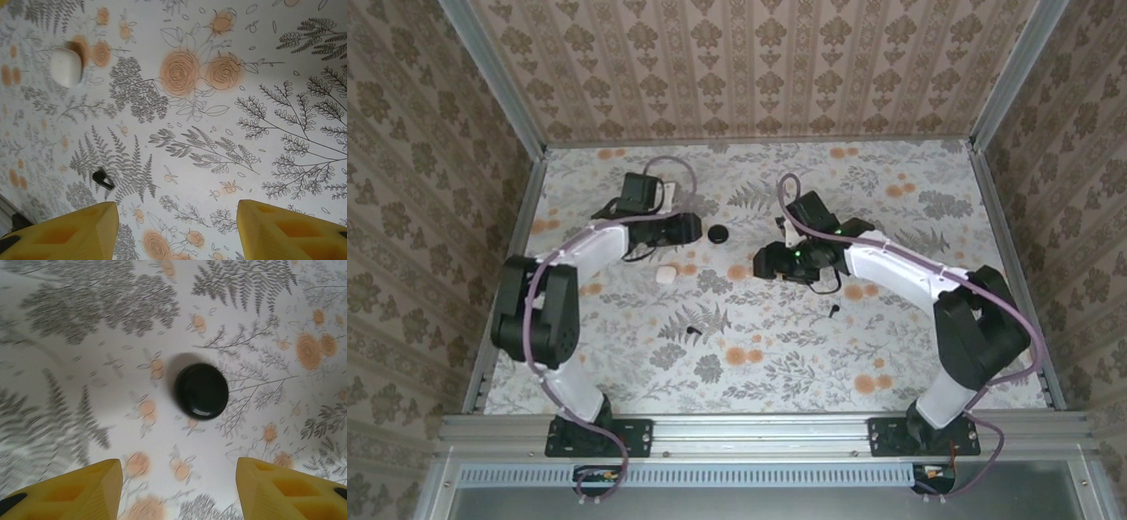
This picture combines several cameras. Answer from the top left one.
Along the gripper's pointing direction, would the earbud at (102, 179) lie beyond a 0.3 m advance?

No

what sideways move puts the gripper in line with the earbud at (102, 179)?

0.092 m left

